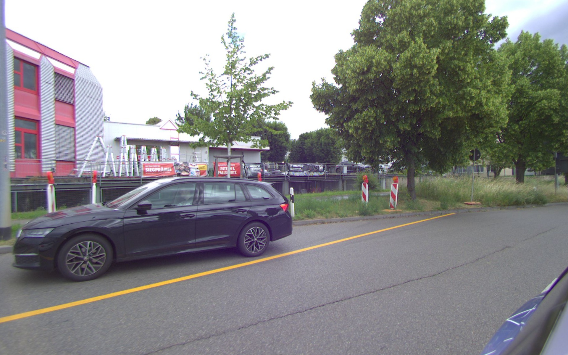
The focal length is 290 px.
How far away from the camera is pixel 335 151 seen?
64.5m

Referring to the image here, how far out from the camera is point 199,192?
5.45 m

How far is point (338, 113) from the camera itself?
47.6ft

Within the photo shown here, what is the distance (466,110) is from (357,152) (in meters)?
5.35

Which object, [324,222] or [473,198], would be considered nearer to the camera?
[324,222]

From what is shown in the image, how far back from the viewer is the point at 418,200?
14.6m

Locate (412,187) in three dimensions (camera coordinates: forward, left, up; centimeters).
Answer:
(1479, -667, -66)

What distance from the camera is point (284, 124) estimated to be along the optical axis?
7167cm

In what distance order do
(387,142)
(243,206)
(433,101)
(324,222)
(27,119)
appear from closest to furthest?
1. (243,206)
2. (324,222)
3. (433,101)
4. (387,142)
5. (27,119)

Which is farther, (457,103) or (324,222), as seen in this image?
(457,103)

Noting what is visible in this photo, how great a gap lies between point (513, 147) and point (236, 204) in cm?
2361

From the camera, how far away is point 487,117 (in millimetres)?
11715

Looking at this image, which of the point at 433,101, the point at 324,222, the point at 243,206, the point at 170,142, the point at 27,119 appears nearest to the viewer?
the point at 243,206

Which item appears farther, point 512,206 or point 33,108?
point 512,206

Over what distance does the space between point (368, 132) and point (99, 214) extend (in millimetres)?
11355

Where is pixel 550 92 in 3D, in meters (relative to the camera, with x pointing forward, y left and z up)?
(18.82, -17.32, 5.01)

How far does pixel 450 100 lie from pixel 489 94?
1.26 meters

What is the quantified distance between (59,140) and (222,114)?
12.4 meters

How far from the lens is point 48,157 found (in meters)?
15.6

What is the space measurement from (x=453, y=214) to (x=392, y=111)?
191 inches

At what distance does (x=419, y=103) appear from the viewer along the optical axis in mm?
11873

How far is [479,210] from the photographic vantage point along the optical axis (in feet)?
46.1

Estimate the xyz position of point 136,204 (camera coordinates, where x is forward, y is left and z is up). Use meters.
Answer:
(4.64, 2.27, -0.46)
